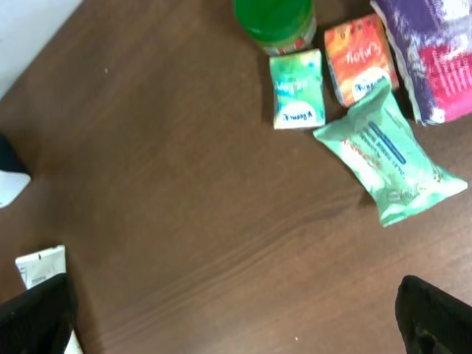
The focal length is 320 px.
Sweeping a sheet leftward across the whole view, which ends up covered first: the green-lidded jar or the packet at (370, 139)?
the packet
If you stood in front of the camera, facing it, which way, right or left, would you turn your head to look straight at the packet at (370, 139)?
left
